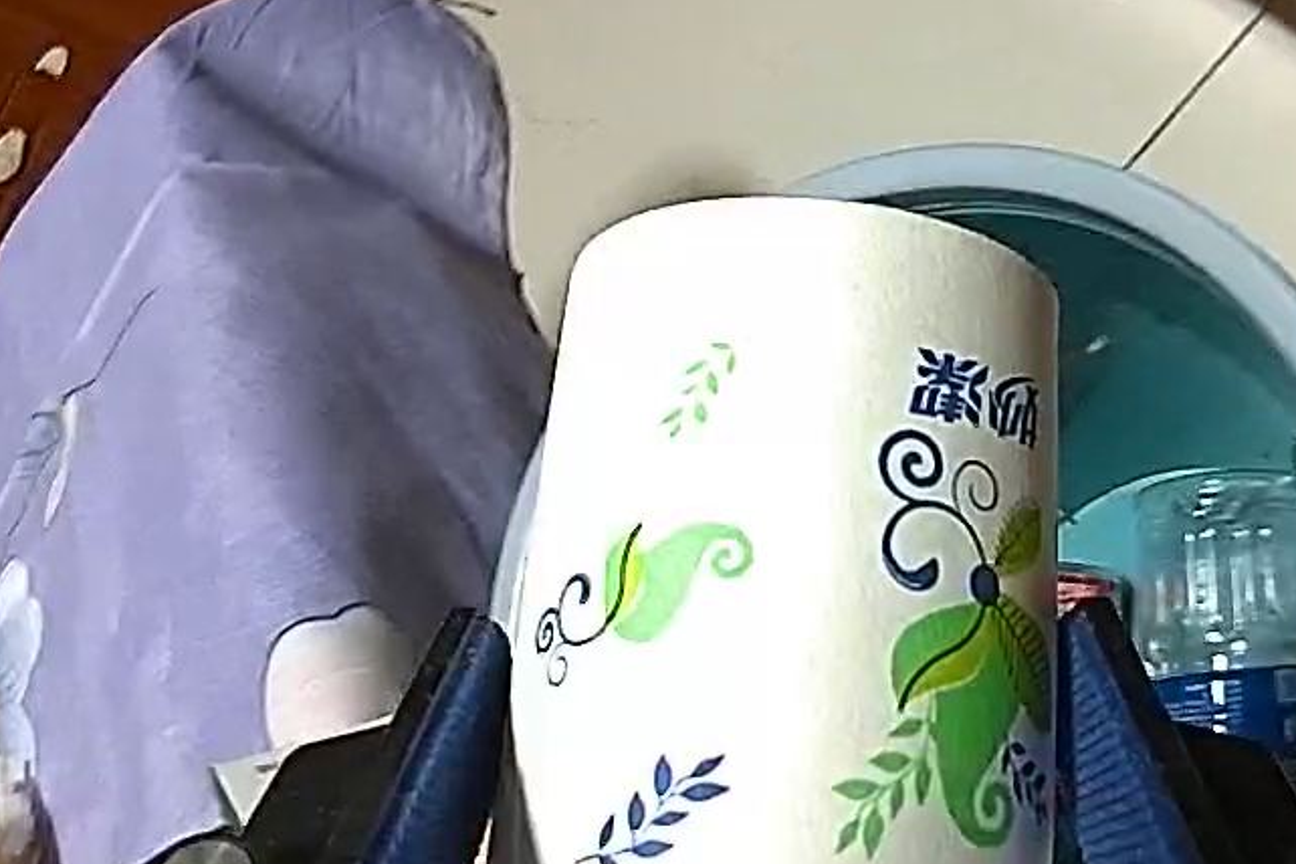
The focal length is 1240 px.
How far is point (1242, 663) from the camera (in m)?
0.39
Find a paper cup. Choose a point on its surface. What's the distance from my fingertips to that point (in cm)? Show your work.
Where the fingertips would meet: at (793, 668), depth ≈ 12.9 cm
Paper cup: at (782, 786), depth ≈ 9.1 cm
Forward = object depth − fingertip depth = 9.1 − 12.9 = -3.8 cm
Right of the fingertips ≈ -0.1 cm
Down from the fingertips ≈ -0.1 cm
Straight-line distance = √(forward² + right² + down²) = √((-3.8)² + (-0.1)² + (-0.1)²) = 3.8 cm
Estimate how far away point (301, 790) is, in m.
0.09
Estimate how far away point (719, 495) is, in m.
0.10
